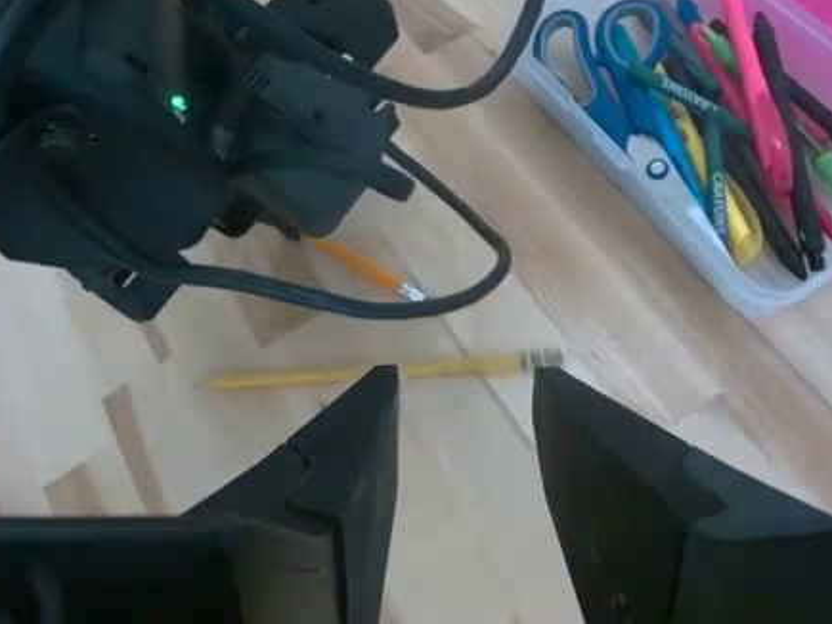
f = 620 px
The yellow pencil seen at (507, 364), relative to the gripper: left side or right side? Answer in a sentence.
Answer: To reach the yellow pencil seen at (507, 364), the hand has to go right.
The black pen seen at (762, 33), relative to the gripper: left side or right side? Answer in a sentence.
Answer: To reach the black pen seen at (762, 33), the hand has to go right.
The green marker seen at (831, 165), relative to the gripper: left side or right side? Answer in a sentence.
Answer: To reach the green marker seen at (831, 165), the hand has to go right.
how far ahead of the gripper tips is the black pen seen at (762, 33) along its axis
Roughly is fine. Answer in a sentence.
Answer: Ignoring sideways offset, the black pen seen at (762, 33) is ahead of the fingertips along the tool axis by 26 cm.
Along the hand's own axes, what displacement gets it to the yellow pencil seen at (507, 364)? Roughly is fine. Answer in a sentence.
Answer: In the end effector's own frame, reaching the yellow pencil seen at (507, 364) takes a move of 4 cm right, 9 cm down and 18 cm forward.
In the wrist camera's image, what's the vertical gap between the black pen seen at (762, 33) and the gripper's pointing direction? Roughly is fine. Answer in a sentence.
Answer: Measured in the wrist cam image, the black pen seen at (762, 33)'s vertical distance from the end effector's aim line is 7 cm up.
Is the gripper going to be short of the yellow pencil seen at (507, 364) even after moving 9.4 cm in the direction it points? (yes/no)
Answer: Yes.
